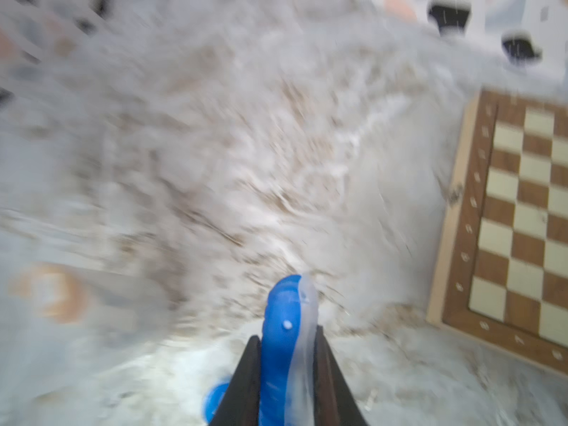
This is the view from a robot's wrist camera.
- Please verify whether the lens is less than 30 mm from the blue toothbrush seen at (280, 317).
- no
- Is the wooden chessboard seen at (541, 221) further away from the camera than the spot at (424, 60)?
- no
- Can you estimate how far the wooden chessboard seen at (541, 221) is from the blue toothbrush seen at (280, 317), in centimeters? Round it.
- 27 cm
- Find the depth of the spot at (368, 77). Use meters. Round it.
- 0.31 m
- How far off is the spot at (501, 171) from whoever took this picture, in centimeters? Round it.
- 23 cm
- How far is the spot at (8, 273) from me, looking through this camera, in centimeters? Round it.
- 29 cm
